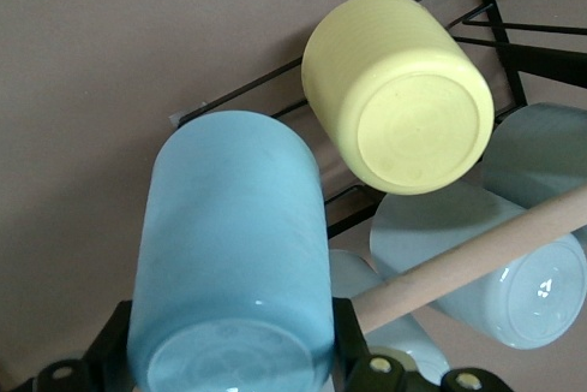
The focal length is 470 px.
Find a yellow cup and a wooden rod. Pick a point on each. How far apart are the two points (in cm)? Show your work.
Yellow cup: at (399, 91), depth ≈ 16.1 cm
Wooden rod: at (502, 247), depth ≈ 17.0 cm
Offset across the image ≈ 6.9 cm
Depth offset = 17.0 - 16.1 = 0.9 cm
Straight-line distance = √(offset across the image² + depth offset²) = √(6.9² + 0.9²) = 7.0 cm
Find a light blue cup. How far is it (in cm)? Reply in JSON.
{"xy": [231, 269], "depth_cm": 12.2}
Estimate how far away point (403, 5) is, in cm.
20.9
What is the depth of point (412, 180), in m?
0.174
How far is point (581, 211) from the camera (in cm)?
17.1
